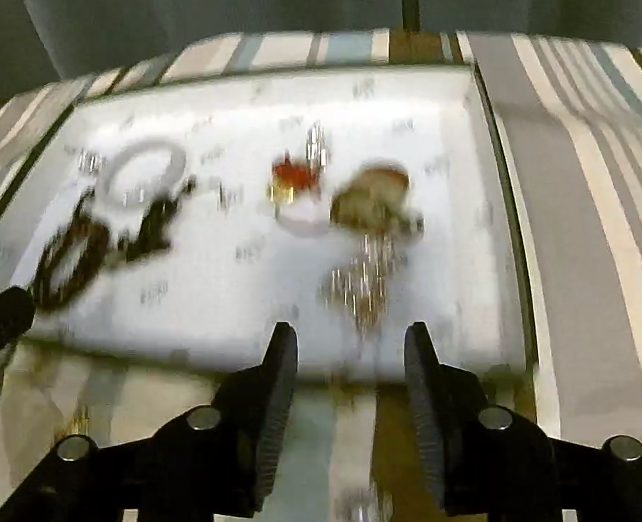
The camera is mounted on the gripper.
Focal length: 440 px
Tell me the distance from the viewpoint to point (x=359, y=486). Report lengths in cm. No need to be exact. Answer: 16
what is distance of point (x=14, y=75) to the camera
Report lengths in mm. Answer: 688
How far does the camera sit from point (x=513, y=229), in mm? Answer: 179
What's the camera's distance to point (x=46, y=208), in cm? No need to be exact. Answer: 29
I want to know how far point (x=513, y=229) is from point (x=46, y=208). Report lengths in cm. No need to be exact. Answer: 32
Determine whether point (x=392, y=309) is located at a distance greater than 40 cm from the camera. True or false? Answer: False
